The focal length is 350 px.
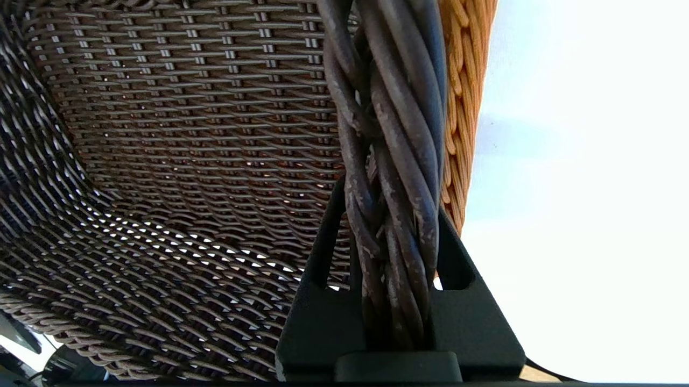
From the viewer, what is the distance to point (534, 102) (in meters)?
0.240

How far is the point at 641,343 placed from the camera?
0.288m

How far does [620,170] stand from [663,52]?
75 mm

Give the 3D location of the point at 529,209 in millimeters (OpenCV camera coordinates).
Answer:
(146, 11, 274)

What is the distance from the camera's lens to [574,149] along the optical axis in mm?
243

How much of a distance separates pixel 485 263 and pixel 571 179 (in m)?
0.101

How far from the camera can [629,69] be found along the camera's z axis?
21.3 centimetres

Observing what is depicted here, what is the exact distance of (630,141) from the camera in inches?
9.01

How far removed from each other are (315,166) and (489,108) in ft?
0.438

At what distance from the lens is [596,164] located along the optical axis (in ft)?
0.796

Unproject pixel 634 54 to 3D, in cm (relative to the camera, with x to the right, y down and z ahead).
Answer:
(17.5, -8.6, 20.9)

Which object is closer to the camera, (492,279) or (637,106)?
(637,106)

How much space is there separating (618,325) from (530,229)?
0.373 ft

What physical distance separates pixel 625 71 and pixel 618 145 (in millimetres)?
48

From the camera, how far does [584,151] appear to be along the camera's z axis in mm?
242

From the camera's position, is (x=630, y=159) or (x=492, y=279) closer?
(x=630, y=159)

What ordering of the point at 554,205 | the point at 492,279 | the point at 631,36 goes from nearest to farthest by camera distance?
the point at 631,36 → the point at 554,205 → the point at 492,279

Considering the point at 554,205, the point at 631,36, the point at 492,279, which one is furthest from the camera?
the point at 492,279

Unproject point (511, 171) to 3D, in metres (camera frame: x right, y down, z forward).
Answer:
(0.127, -0.019, 0.266)

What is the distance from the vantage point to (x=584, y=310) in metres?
0.294

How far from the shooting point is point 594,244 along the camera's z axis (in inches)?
10.51

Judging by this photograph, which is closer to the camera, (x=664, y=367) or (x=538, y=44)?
(x=538, y=44)

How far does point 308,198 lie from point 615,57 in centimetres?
21.7
